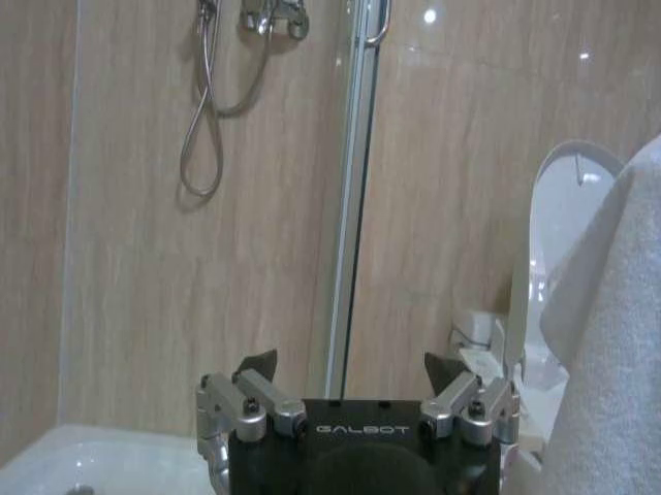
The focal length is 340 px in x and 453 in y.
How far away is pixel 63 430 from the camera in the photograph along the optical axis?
3.326 ft

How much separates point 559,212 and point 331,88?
0.71 meters

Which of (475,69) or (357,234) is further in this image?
(475,69)

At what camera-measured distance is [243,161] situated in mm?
1055

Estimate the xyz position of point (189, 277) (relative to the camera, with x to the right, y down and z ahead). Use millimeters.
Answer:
(-461, 63, 1052)

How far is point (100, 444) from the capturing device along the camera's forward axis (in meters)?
1.01

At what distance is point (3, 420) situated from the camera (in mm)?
853

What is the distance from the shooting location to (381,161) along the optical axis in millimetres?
1100

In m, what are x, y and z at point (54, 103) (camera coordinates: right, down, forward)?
(-0.781, -0.306, 0.925)

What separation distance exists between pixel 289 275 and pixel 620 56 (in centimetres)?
127.4

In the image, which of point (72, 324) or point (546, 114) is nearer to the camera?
point (72, 324)

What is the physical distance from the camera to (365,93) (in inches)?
26.66

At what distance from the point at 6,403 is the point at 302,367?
76.7 centimetres

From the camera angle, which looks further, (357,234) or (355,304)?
(355,304)

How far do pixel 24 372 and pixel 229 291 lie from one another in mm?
547

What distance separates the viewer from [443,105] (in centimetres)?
111.5

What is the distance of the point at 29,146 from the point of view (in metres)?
0.86

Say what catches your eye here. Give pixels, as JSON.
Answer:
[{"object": "towel", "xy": [620, 341]}]
